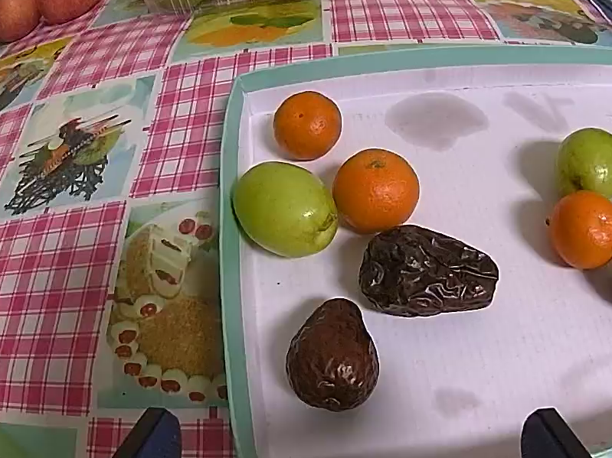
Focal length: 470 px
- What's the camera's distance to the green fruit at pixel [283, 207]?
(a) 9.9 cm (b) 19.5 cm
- (b)
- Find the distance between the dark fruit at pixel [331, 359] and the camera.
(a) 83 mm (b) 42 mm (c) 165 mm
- (c)
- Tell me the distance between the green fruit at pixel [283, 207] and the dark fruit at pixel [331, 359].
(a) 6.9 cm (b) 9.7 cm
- (a)
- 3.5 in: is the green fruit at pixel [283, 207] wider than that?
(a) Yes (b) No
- (b)
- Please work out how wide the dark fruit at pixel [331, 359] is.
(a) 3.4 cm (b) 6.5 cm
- (a)
